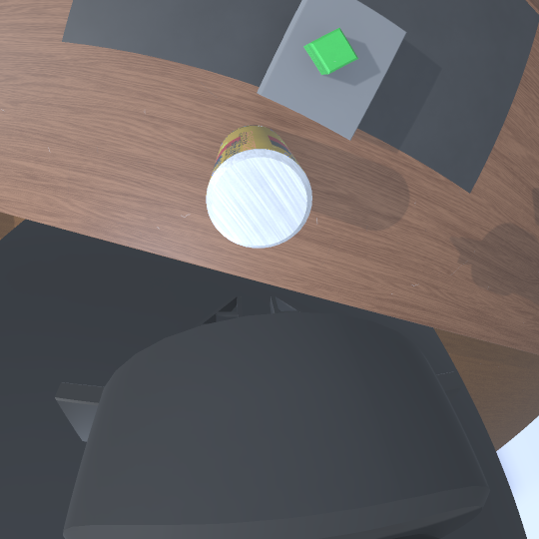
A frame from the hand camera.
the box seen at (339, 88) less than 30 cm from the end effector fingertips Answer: Yes.
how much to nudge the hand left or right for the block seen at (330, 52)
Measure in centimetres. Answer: 5.5 cm right.
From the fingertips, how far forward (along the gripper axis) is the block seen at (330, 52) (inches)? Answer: 4.6 in.
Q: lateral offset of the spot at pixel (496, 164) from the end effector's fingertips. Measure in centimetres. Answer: 30.0 cm right.
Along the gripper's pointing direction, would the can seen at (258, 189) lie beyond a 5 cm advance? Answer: Yes.
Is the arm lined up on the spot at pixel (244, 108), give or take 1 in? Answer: No.
